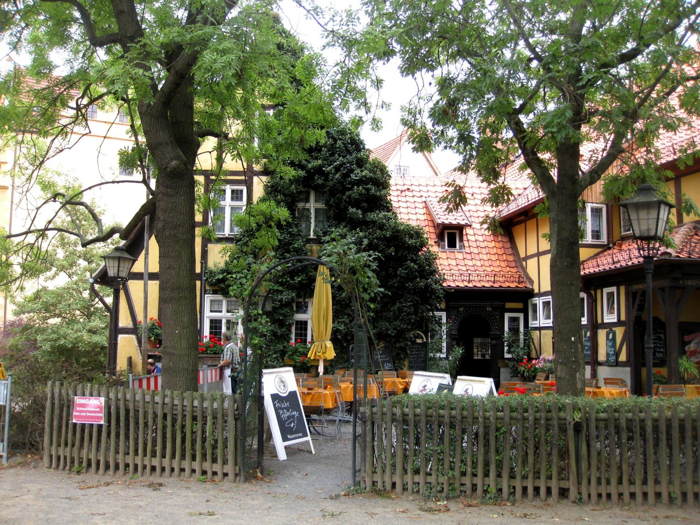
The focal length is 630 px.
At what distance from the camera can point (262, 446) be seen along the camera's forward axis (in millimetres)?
8734

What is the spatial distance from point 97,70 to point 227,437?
500cm

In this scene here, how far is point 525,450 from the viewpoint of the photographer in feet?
24.5

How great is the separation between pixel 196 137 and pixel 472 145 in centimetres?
448

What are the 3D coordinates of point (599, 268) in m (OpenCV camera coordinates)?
(6.49, 0.16, 16.25)

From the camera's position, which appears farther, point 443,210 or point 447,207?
point 443,210

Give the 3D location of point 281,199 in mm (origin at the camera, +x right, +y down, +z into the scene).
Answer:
(-2017, -1860, 18344)

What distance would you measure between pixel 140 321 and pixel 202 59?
12042 mm

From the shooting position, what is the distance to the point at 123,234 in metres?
11.3

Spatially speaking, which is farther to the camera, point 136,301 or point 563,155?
point 136,301

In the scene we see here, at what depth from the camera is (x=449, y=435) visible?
746cm

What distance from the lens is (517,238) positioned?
70.6ft

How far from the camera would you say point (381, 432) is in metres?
7.66

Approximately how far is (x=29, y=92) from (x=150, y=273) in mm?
7971

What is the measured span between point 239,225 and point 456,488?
684 centimetres

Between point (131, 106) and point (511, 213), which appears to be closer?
point (131, 106)

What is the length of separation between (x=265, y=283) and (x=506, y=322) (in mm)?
13138

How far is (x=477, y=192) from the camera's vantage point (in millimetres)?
23203

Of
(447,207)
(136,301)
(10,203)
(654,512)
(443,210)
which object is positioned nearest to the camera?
(654,512)

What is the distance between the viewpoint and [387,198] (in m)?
18.6

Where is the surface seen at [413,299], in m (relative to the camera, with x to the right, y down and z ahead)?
(1.82, 1.07, 17.92)

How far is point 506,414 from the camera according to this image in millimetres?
7387

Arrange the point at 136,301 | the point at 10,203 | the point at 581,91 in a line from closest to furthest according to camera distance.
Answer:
1. the point at 581,91
2. the point at 136,301
3. the point at 10,203
